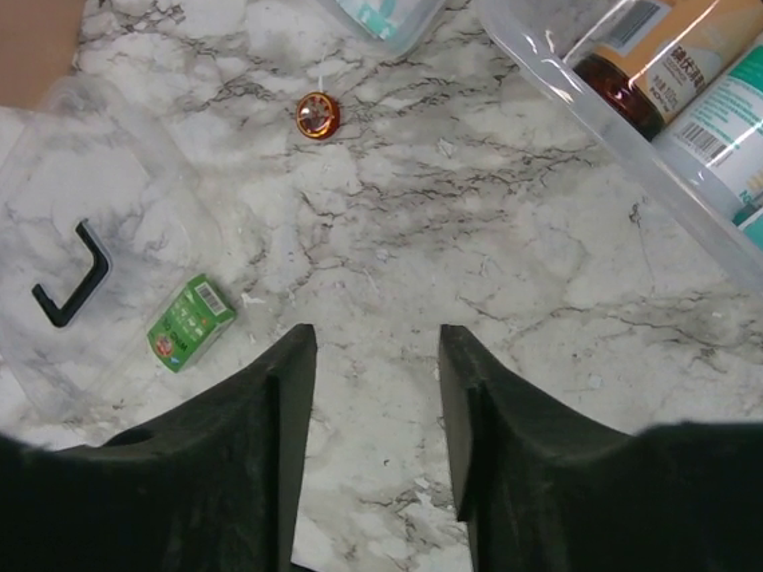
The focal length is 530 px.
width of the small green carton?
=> 3.5 cm
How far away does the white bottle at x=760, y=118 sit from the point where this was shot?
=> 18.6 cm
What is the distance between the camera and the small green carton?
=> 32.6 cm
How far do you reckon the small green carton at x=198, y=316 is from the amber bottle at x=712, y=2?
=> 30.3 cm
